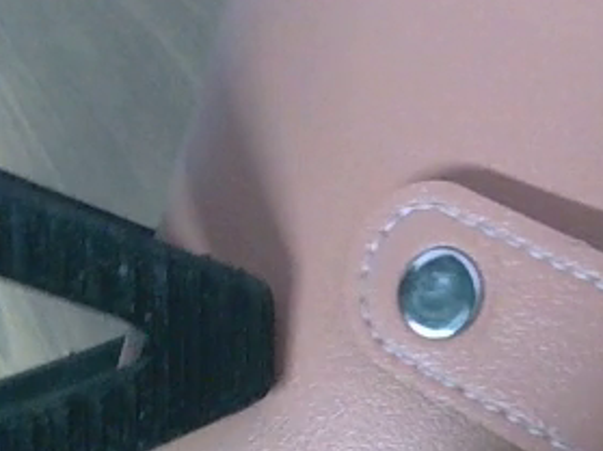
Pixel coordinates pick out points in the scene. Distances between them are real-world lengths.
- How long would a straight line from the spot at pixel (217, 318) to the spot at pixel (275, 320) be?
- approximately 0.9 cm
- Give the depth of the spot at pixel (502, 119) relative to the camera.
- approximately 9.1 cm
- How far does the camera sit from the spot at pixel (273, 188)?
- approximately 10.9 cm
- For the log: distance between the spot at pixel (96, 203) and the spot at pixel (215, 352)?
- approximately 9.6 cm
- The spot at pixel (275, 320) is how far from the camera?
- approximately 10.6 cm
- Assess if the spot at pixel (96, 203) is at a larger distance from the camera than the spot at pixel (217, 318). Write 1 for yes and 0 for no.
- 1
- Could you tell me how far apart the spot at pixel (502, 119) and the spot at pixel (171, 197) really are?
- approximately 5.0 cm
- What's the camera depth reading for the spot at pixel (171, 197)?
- approximately 12.2 cm
